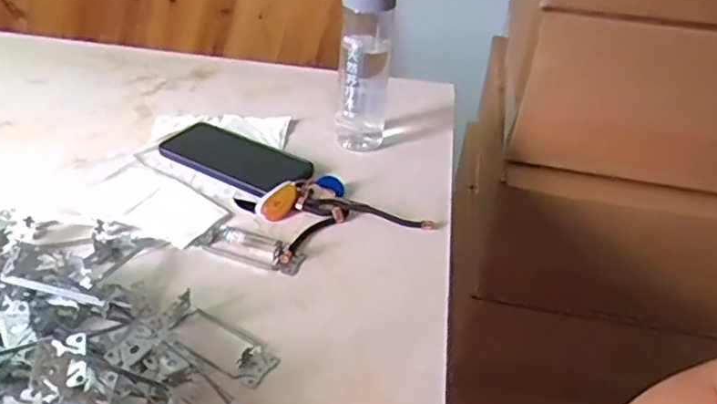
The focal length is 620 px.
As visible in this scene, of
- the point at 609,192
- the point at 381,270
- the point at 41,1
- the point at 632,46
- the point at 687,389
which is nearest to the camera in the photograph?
the point at 687,389

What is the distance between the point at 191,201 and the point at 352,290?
0.634 ft

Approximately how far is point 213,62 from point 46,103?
22.3cm

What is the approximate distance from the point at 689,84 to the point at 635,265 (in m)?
0.25

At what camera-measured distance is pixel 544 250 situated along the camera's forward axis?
0.89 m

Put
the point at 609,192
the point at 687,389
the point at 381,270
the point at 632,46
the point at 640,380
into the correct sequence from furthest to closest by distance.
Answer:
the point at 640,380, the point at 609,192, the point at 632,46, the point at 381,270, the point at 687,389

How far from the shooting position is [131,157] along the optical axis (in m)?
0.65

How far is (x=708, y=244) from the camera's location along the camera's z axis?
0.83m

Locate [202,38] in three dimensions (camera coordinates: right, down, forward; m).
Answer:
(-0.389, -0.407, 1.535)

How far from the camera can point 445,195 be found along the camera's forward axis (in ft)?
2.18

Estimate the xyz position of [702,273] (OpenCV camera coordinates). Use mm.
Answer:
(464, 96, 859)

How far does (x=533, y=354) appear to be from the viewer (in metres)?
0.99

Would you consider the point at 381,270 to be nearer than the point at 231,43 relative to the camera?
Yes

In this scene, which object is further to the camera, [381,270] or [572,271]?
[572,271]

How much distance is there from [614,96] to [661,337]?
14.60 inches

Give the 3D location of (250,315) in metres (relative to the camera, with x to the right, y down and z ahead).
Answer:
(-0.086, 0.091, 0.492)

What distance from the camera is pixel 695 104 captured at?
79.2 centimetres

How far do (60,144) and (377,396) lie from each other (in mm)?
467

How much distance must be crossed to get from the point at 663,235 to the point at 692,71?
213 millimetres

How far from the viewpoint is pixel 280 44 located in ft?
5.17

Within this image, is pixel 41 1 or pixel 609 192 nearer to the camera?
pixel 609 192

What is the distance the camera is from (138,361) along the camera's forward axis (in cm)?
40.2

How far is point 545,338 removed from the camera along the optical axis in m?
0.98
